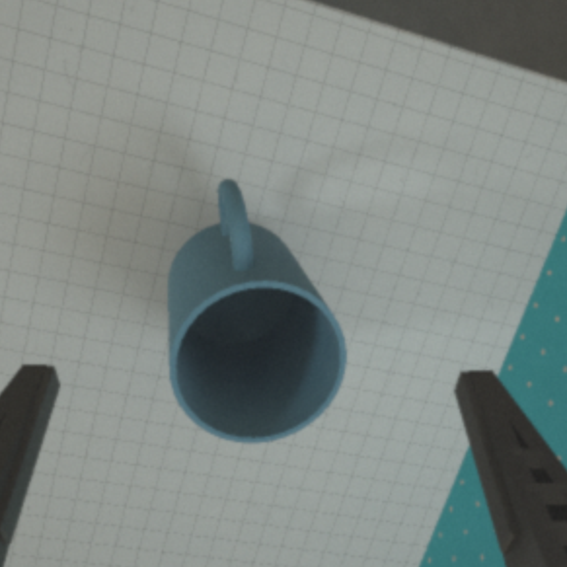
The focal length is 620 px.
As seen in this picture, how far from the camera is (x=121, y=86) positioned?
0.338 meters

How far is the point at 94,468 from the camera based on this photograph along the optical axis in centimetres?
41.7

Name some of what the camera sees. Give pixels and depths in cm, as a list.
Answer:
- mug (248, 336): 40.0 cm

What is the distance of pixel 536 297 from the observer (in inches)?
35.25

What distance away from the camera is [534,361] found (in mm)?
874

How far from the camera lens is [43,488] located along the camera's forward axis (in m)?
0.415

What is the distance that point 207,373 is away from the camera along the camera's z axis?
1.144 feet

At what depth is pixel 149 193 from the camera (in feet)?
1.184

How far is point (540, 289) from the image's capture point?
0.891m
